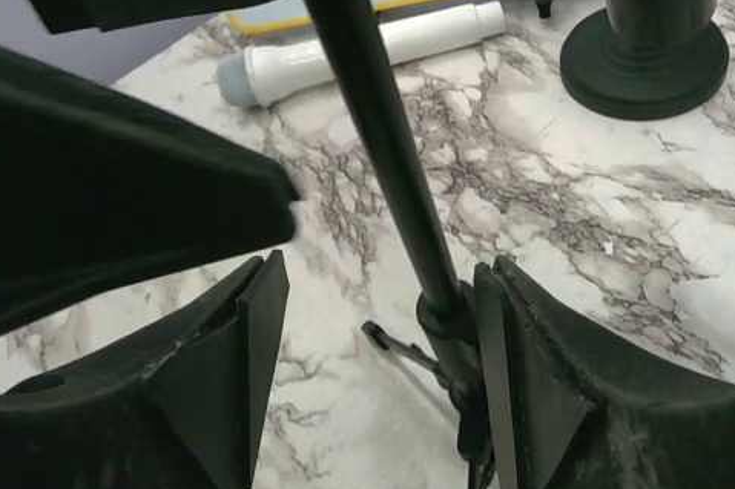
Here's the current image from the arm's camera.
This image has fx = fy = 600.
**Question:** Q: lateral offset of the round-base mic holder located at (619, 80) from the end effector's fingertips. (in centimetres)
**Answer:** Right by 15.0 centimetres

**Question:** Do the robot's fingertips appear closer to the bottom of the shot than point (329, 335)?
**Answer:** No

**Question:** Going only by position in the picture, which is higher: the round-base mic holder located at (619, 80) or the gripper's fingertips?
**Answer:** The round-base mic holder located at (619, 80)

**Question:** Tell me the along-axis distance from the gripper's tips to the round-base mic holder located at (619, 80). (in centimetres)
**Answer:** 23.7 centimetres

